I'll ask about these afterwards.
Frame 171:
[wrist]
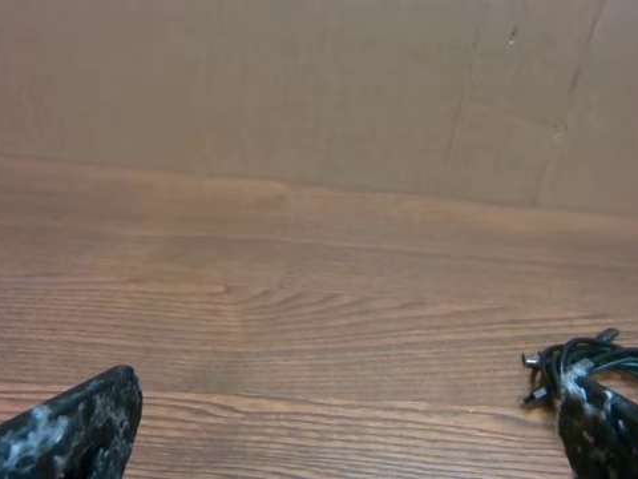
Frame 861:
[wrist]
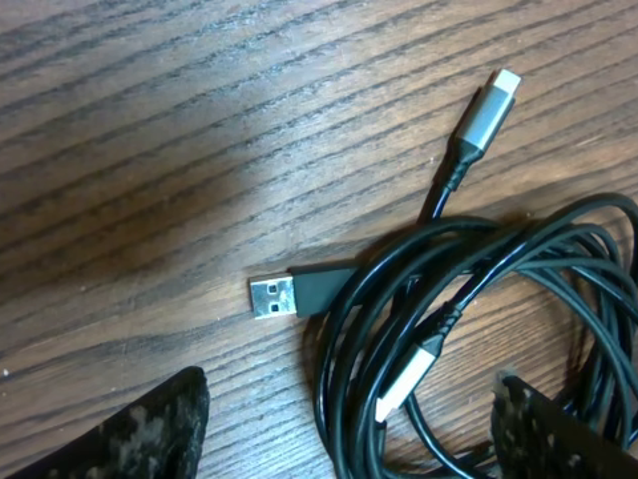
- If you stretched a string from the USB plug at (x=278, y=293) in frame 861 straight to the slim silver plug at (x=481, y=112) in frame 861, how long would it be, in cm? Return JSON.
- {"value_cm": 8.7}
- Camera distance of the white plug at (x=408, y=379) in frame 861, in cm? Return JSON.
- {"value_cm": 13.1}
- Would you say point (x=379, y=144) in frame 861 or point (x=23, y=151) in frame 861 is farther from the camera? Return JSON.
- {"value": "point (x=379, y=144) in frame 861"}
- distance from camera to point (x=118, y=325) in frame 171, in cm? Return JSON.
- {"value_cm": 35.2}
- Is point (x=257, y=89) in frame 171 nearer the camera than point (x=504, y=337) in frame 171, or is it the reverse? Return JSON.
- {"value": "point (x=504, y=337) in frame 171"}
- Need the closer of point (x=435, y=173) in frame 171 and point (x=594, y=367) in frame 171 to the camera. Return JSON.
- {"value": "point (x=594, y=367) in frame 171"}
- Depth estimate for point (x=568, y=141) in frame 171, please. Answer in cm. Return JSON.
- {"value_cm": 57.3}
